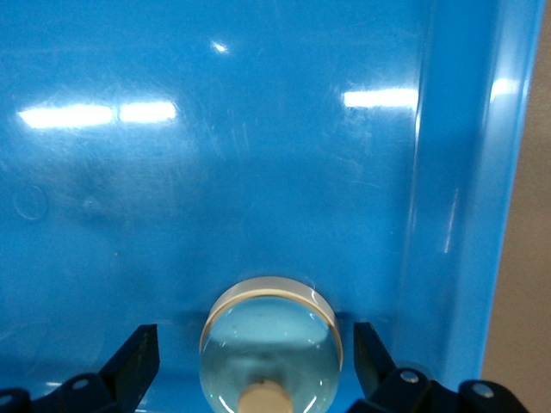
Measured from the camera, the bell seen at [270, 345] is 5 inches away.
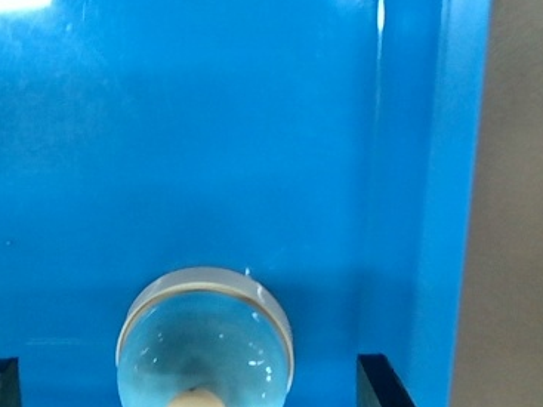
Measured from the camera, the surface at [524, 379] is 9 inches away.
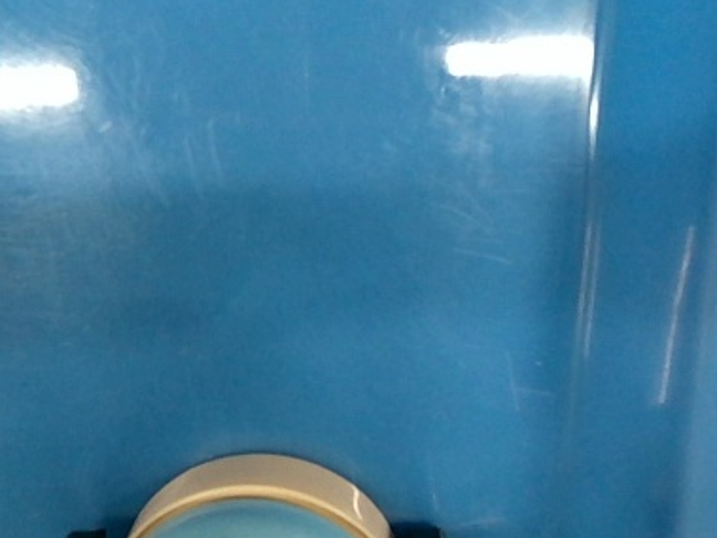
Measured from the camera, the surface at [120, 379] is 6 inches away.
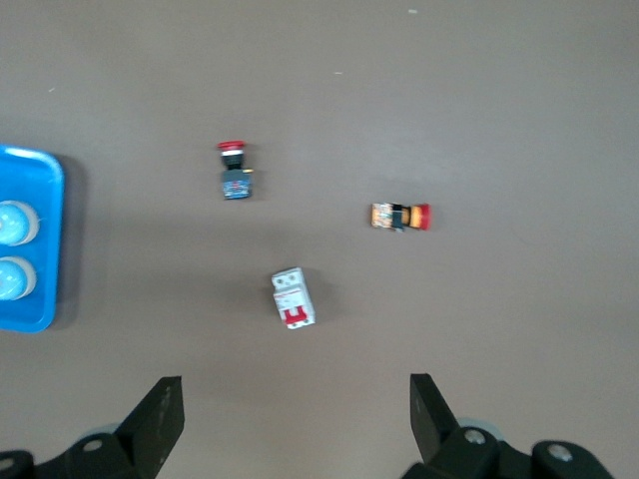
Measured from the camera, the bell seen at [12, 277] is 21 inches away.
